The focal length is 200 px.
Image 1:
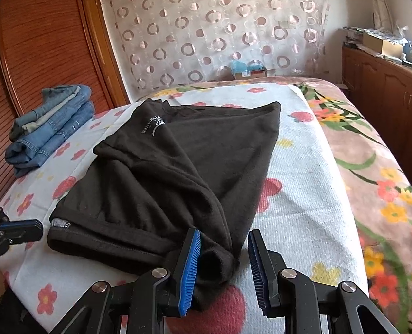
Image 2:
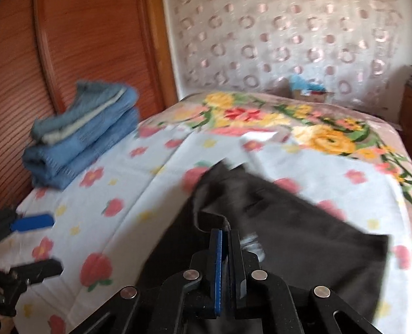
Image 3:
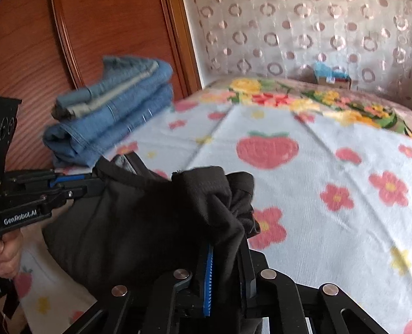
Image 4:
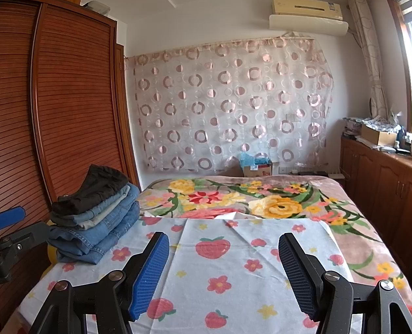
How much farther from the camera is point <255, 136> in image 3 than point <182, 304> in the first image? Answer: 27.7 centimetres
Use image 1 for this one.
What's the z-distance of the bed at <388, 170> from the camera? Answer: 50.1 centimetres
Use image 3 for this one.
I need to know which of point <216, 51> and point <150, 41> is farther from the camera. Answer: point <216, 51>
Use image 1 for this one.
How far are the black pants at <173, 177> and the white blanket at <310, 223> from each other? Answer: 12.1 centimetres
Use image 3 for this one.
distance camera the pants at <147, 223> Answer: 17.1 centimetres
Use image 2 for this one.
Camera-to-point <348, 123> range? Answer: 102.8 centimetres
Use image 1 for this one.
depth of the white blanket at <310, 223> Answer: 13.6 centimetres
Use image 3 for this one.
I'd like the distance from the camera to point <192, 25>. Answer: 193.3 centimetres
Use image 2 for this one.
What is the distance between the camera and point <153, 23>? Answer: 112.8 centimetres
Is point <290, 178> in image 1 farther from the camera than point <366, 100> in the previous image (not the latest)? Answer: no
